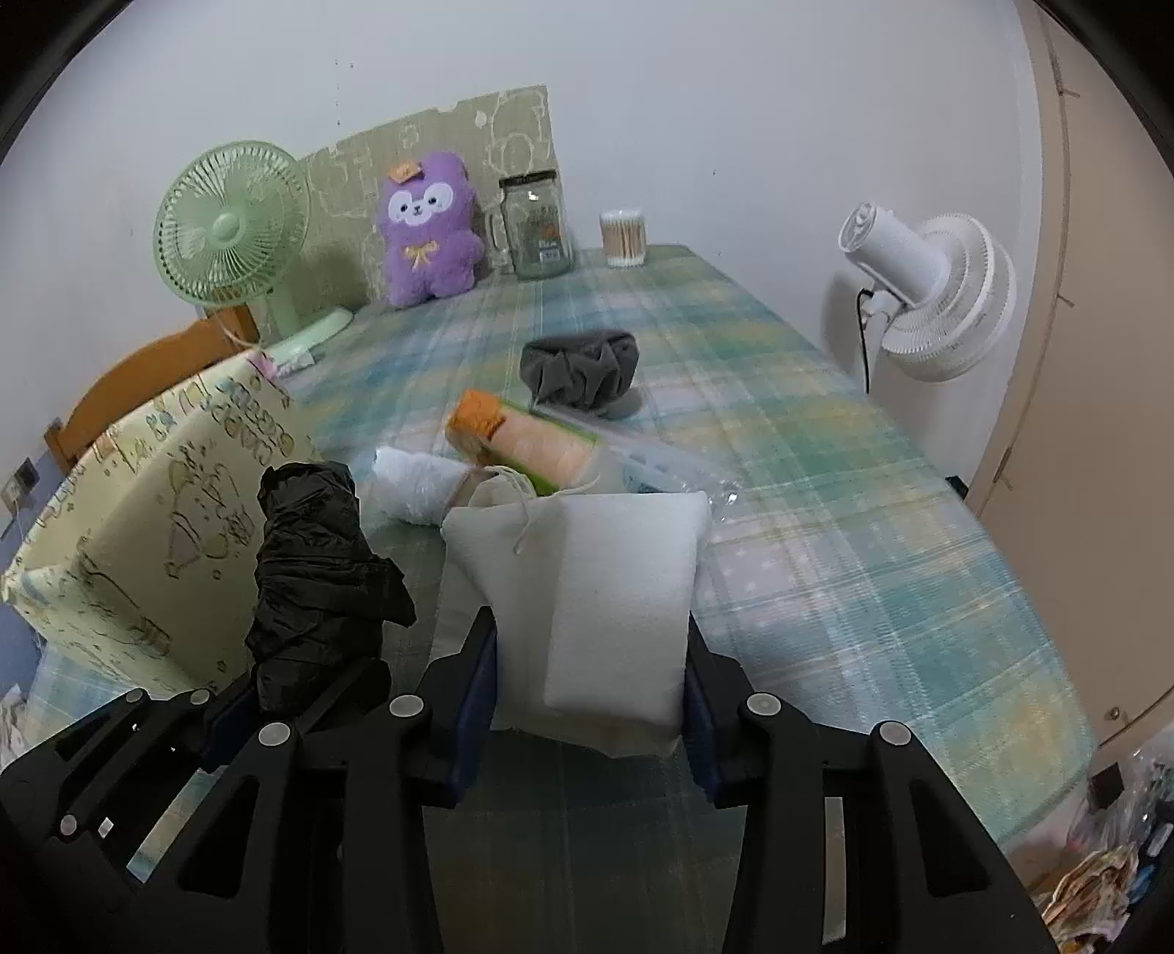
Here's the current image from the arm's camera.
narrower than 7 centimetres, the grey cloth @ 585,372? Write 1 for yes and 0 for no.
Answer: 1
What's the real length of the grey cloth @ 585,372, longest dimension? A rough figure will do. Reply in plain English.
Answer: Probably 6 centimetres.
